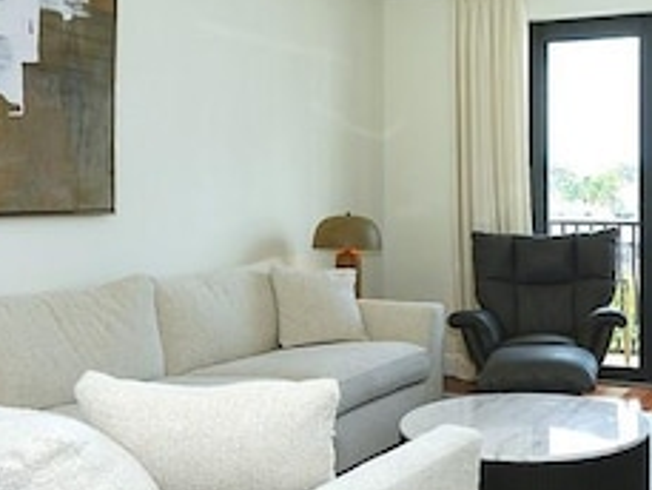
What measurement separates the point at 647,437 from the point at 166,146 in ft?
8.66

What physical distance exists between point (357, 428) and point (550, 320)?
1.59 meters

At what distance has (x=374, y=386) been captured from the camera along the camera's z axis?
13.6ft

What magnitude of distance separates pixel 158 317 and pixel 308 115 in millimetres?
1866

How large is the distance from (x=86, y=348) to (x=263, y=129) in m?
1.92

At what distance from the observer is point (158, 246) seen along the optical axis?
463 cm

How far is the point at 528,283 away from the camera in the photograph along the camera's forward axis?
205 inches

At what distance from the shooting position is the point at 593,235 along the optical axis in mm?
5071

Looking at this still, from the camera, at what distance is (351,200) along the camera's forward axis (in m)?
6.02

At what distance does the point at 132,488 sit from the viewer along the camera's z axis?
1.57 metres

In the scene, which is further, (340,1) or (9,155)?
(340,1)

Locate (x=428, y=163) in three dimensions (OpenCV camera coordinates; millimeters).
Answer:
(694, -536, 6169)

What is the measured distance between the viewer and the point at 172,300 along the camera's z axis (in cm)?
426

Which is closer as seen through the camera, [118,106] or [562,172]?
[118,106]

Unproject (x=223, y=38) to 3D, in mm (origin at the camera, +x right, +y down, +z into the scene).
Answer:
(-495, -1055, 4943)

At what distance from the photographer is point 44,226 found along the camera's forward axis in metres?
4.09

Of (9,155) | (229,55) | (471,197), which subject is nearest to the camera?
(9,155)

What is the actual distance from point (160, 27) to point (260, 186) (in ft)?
3.43

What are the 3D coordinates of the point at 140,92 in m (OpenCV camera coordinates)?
(-0.81, -0.70, 4.49)

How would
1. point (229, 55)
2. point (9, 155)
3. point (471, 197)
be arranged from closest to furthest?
point (9, 155) → point (229, 55) → point (471, 197)

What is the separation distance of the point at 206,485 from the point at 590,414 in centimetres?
202

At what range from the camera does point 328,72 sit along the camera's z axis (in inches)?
227
